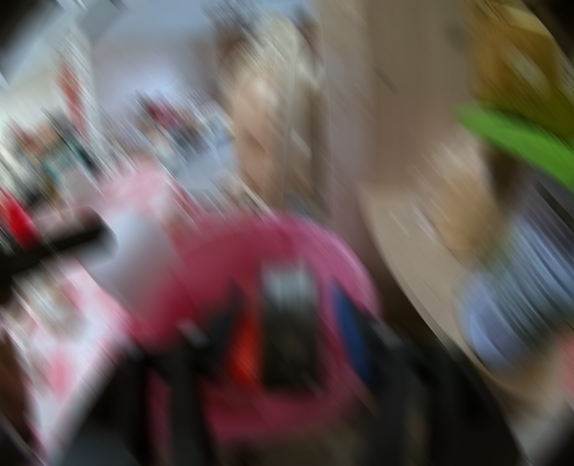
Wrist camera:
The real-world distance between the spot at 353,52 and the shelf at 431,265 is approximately 23.2 centimeters.
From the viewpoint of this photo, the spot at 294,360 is 9.6 centimeters away.
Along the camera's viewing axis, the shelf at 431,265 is 16.1 centimeters out.
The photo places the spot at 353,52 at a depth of 17.0 centimeters.
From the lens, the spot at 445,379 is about 4.5 centimeters away.
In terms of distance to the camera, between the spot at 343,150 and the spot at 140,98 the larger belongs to the spot at 140,98.
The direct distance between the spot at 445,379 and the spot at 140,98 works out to 444.5 centimeters.
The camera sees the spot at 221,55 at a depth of 394.7 centimeters.
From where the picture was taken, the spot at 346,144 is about 25.0 centimeters away.
